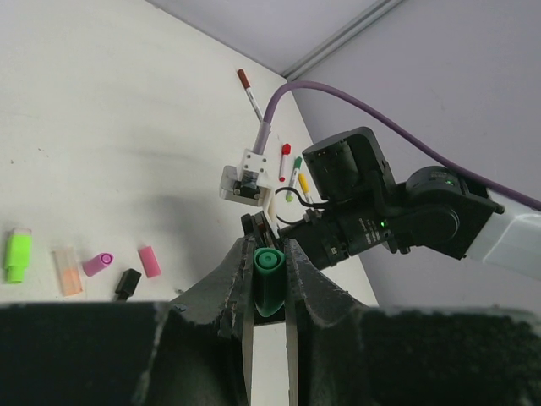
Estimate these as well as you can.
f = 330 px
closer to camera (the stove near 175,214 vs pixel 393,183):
Not in this picture.
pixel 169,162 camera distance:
415 mm.
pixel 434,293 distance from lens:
713 mm.
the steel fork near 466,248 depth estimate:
No steel fork visible.
